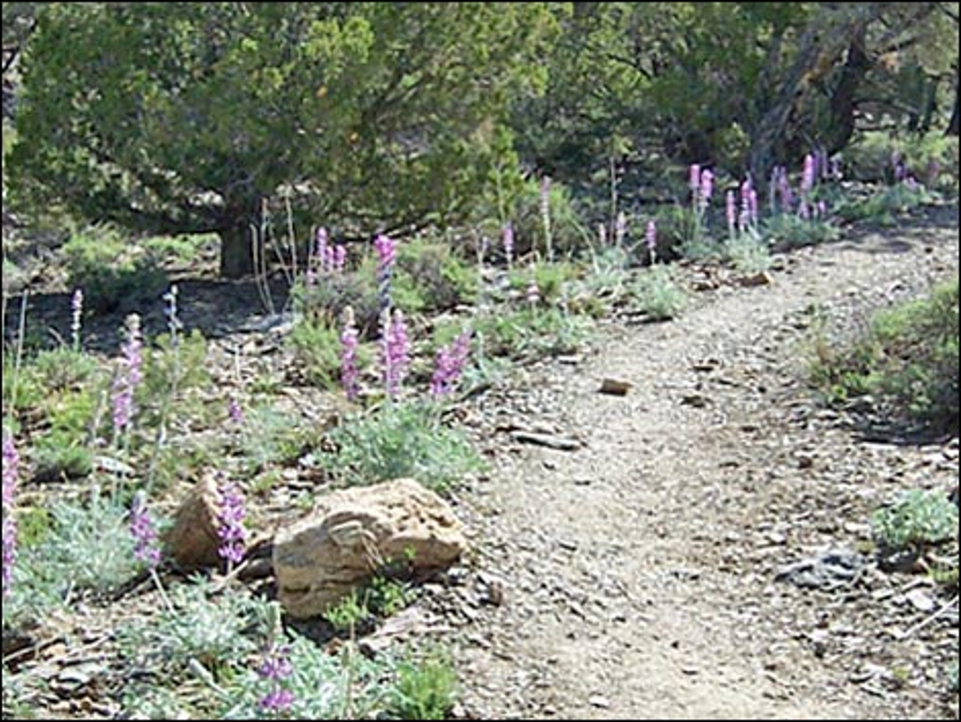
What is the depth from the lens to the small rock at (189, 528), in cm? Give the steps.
Edge pixels: (204, 474), (196, 570)
Actual size across the line of sight ≈ 27.6 cm
Size in the image = √((204 - 196)² + (570 - 474)²) = 96 px
Focal length ≈ 1580 px
Depth = focal length × actual size / size in the image = 1580 × 27.6 / 96 = 454.2 cm
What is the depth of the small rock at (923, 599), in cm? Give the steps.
Edge pixels: (911, 590), (932, 610)
Actual size across the line of sight ≈ 8.0 cm
Size in the image = √((932 - 911)² + (610 - 590)²) = 29 px
Depth = focal length × actual size / size in the image = 1580 × 8.0 / 29 = 435.9 cm
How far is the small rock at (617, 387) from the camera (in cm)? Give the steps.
Edge pixels: (600, 385), (630, 389)
Actual size across the line of sight ≈ 13.2 cm
Size in the image = √((630 - 600)² + (389 - 385)²) = 30 px
Depth = focal length × actual size / size in the image = 1580 × 13.2 / 30 = 695.2 cm
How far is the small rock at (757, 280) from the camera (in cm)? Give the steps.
Edge pixels: (739, 283), (771, 276)
Actual size across the line of sight ≈ 19.8 cm
Size in the image = √((771 - 739)² + (283 - 276)²) = 33 px
Depth = focal length × actual size / size in the image = 1580 × 19.8 / 33 = 948.0 cm
